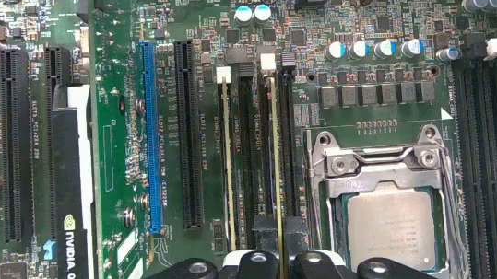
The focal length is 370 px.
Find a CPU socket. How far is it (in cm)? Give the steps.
Location: (391, 209)
Edge pixels: (309, 211), (454, 204)
Size in pixels = √((454 − 309)² + (211 − 204)²) = 145 px
Real size ≈ 7.6 cm
Distance from the camera = focal length × real size / size in pixels = 370 × 7.6 / 145 = 19.4 cm
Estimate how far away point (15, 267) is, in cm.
17.2
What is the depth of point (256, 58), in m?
0.18
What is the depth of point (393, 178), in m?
0.18
